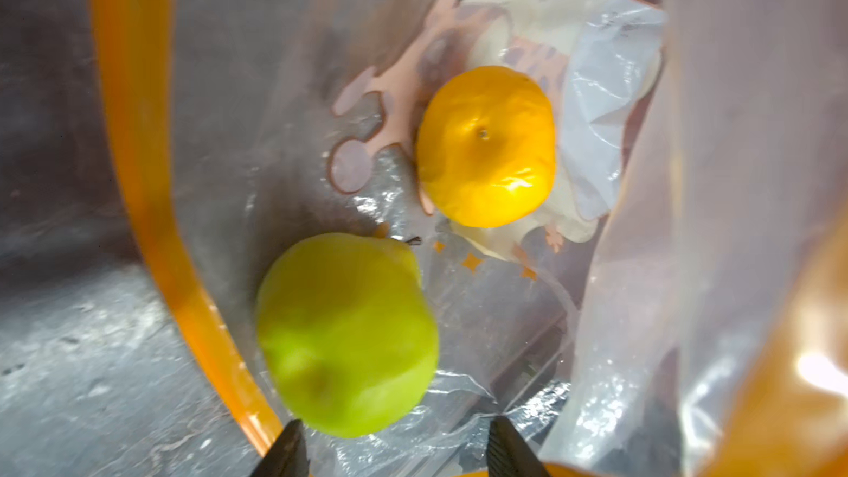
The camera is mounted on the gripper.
Tell the distance of the fingers tips to the orange. -> 12.7 centimeters
How much lateral travel brings the tool tip in line with the pear? -> 1.8 centimeters to the left
Advance the TCP 4.8 centimeters along its approach direction: would it remain short of the pear? -> Nope
